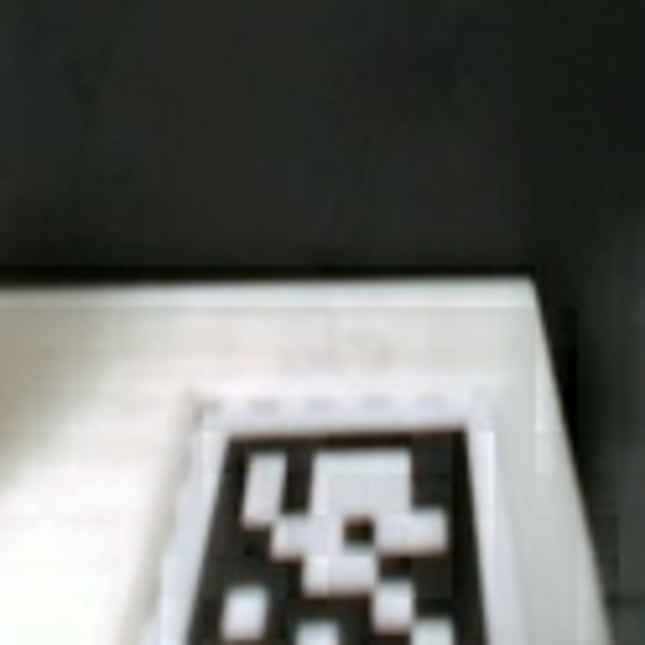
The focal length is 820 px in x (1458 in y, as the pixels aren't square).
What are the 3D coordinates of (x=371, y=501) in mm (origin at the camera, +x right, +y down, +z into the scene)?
(4, 8, 66)

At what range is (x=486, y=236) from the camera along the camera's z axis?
0.273 feet

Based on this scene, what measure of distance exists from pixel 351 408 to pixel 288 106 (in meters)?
0.02

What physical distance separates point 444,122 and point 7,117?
4.4 cm

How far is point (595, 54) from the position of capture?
77 mm

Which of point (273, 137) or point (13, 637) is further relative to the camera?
point (273, 137)

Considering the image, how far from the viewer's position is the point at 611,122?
3.09 inches

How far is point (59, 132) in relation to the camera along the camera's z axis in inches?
3.41

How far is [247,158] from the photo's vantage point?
85mm

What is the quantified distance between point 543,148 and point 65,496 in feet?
0.15

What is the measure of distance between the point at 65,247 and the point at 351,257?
0.098 feet

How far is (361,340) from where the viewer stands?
0.08m

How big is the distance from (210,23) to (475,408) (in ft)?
0.11

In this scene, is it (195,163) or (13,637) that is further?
(195,163)

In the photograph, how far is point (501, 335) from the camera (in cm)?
7.8

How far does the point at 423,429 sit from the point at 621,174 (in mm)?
27

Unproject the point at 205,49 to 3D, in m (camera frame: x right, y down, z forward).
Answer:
(-0.012, -0.015, 0.082)

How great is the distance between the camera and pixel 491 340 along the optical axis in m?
0.08

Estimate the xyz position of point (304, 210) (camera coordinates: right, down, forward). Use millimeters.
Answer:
(-2, -6, 85)

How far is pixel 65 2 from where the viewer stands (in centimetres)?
8.3
